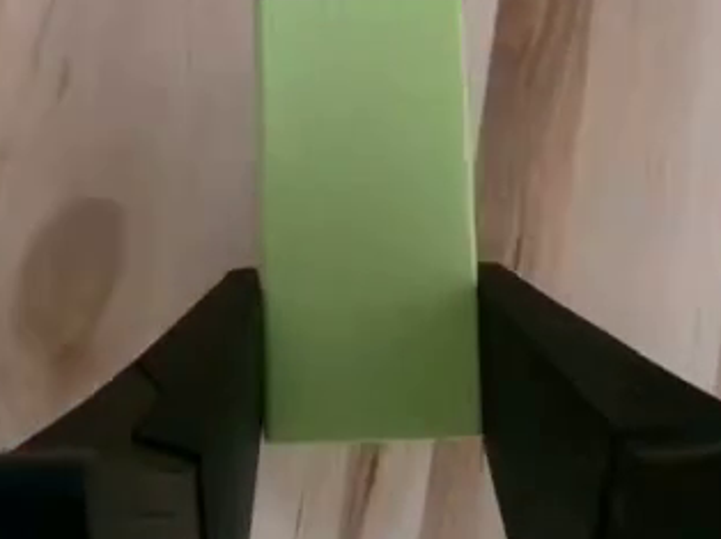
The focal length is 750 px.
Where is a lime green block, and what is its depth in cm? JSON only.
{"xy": [361, 63], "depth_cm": 10.1}
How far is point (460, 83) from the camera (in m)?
0.100
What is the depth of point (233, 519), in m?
0.083
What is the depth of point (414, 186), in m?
0.098
